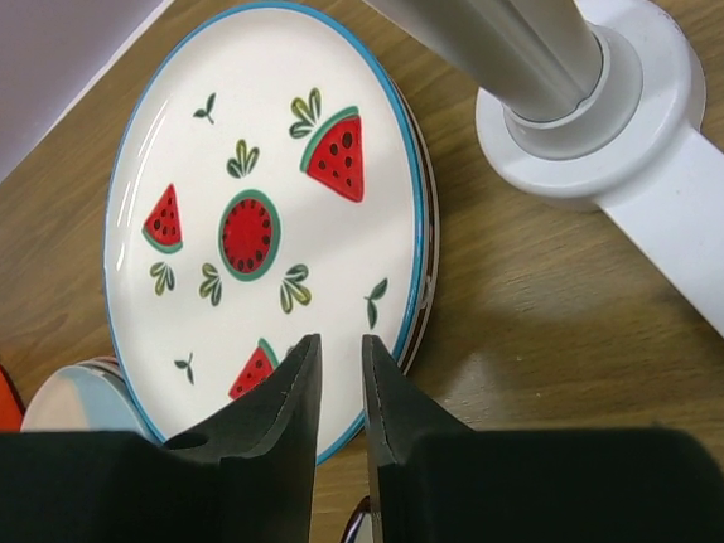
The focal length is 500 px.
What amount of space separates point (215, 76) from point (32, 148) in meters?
0.28

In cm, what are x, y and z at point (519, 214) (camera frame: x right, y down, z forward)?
(5.4, -2.0, 17.1)

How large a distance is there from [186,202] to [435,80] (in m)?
0.14

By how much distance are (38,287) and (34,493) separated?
441 mm

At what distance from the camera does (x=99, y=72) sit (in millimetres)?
353

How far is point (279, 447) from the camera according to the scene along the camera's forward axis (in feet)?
0.24

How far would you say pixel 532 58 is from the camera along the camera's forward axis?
0.314 feet

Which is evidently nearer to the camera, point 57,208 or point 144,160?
point 144,160

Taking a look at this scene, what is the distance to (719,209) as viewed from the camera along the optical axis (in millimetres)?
121

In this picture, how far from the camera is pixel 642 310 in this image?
0.488 feet

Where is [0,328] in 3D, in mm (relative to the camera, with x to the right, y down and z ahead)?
(-330, 52, 445)

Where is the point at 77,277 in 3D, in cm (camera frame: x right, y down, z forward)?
(-20.8, 0.5, 35.8)

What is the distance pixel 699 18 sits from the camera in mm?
143

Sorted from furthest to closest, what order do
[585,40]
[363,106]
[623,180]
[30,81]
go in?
1. [30,81]
2. [363,106]
3. [623,180]
4. [585,40]

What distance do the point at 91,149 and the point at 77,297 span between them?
0.11 metres

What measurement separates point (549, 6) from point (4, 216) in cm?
50.9

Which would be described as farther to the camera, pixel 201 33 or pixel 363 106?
pixel 201 33

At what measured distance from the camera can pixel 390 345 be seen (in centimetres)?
17.4

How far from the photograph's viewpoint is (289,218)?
0.699 ft

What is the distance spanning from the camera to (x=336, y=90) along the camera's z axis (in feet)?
0.65

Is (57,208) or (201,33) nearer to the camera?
(201,33)

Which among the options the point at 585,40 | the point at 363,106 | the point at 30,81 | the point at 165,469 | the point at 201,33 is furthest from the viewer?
the point at 30,81

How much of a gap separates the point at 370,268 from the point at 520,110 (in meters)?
0.09
